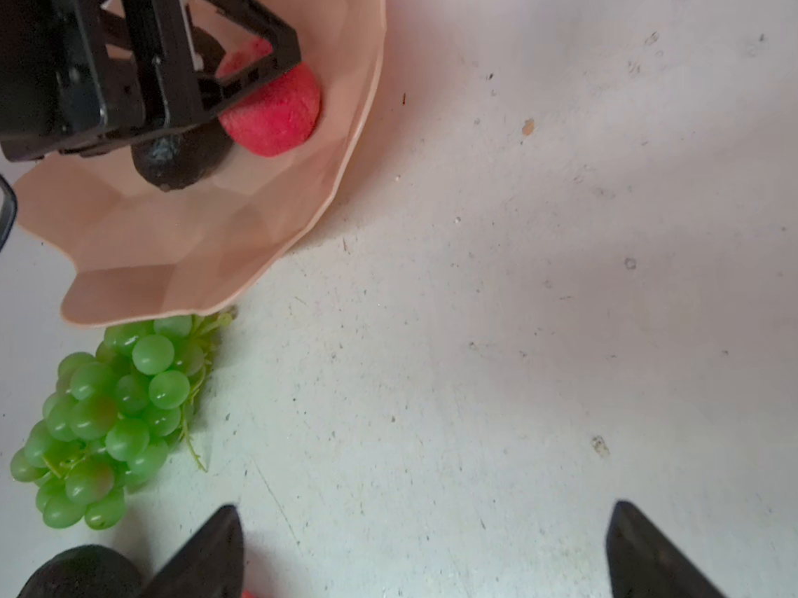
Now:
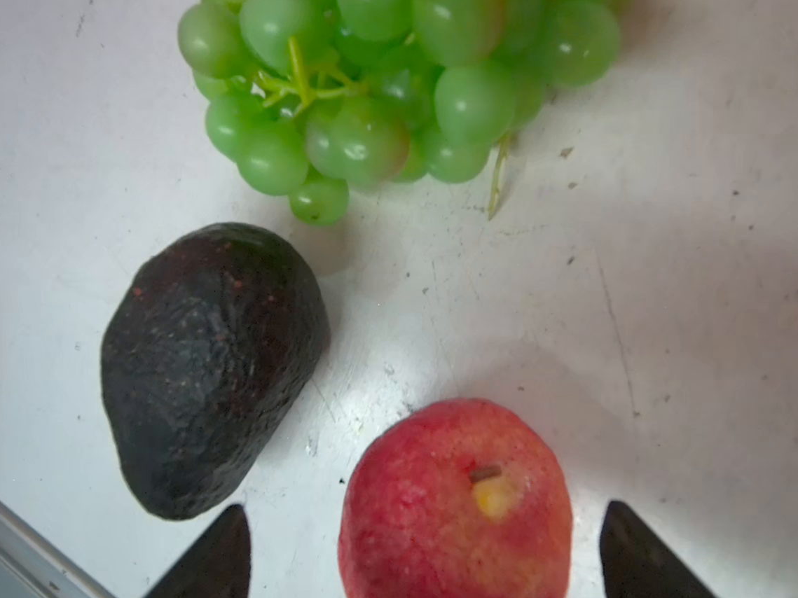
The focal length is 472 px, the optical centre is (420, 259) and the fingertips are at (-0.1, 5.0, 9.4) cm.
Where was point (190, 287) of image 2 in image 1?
out of view
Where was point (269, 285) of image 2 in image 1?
[75, 577]
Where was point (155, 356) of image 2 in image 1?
out of view
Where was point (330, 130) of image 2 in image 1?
[71, 484]
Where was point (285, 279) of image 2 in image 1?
[87, 569]
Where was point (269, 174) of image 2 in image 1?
[60, 518]
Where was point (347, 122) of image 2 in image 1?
[73, 478]
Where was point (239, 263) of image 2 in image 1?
[54, 574]
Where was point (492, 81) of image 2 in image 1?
[123, 431]
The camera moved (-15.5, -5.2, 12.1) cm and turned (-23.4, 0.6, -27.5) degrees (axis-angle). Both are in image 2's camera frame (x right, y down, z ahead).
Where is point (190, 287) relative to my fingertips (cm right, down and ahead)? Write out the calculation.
Same point in image 1: out of view, so can't triangulate
Depth by eye: about 12.4 cm
Right of the camera = (x - centre x) * depth / focal length = (190 - 420) * 12.4 / 472 = -6.0 cm
Down from the camera = (y - centre y) * depth / focal length = (287 - 259) * 12.4 / 472 = 0.7 cm
Offset = (right, down, depth) - fingertips = (-6.0, 0.7, 12.4) - (-0.1, 5.0, 9.4) = (-5.9, -4.3, 3.0) cm
Between the fingers? no
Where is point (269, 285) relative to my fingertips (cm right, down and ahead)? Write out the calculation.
Same point in image 1: (75, 577)
Lens distortion: small
With the camera's turn undone = (75, 577) rotated by (23.4, -0.6, 27.5) degrees = (47, 187)
Disparity in x = 47 - 269 = -222 px
Pixels from centre = 47 - 420 = -373 px
Depth = (focal length * move right - pixels from centre * move ahead) / disparity = (472 * (-15.5) - (-373) * 12.1) / (-222) = (-7316 - (-4513.3)) / (-222) = -2802.7 / (-222) = 12.6 cm
Right of the camera = (x - centre x) * depth / focal length = (269 - 420) * 12.6 / 472 = -4.0 cm
Down from the camera = (y - centre y) * depth / focal length = (285 - 259) * 12.6 / 472 = 0.7 cm
Offset = (right, down, depth) - fingertips = (-4.0, 0.7, 12.6) - (-0.1, 5.0, 9.4) = (-3.9, -4.3, 3.2) cm
Between the fingers? no
